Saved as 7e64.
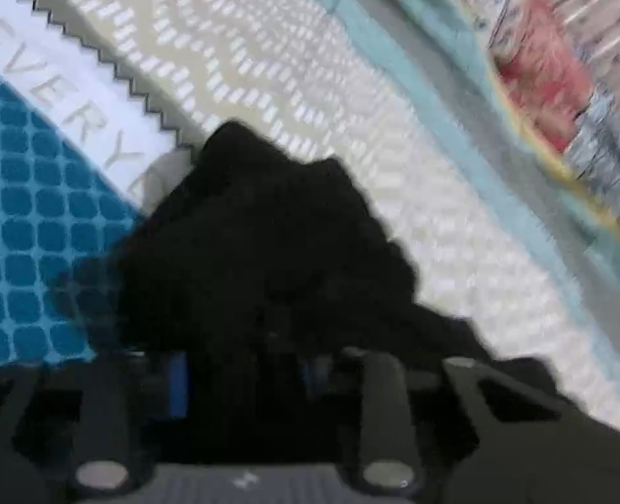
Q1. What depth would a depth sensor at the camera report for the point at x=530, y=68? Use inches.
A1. 26.2

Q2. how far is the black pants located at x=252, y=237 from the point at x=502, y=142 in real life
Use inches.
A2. 22.2

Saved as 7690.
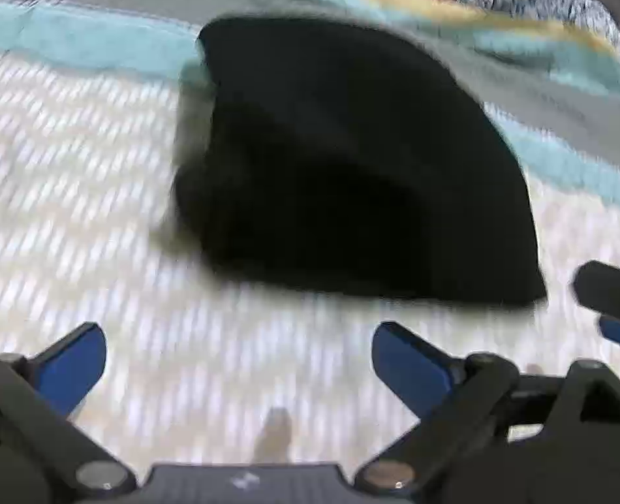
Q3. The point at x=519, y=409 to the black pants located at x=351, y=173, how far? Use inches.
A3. 6.1

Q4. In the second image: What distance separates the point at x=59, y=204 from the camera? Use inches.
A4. 8.2

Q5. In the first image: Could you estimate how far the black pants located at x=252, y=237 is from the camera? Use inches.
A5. 6.1

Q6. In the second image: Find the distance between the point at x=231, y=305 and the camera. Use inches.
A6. 8.5

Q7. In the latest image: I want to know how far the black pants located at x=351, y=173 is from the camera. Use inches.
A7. 8.9

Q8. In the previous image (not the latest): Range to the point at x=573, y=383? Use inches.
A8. 18.8

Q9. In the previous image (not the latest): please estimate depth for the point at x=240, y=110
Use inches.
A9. 9.3

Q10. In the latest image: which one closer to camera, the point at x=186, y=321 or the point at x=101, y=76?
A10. point at x=186, y=321

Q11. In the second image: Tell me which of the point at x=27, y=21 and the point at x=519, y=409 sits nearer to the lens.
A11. point at x=519, y=409

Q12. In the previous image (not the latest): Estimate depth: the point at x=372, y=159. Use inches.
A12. 12.9

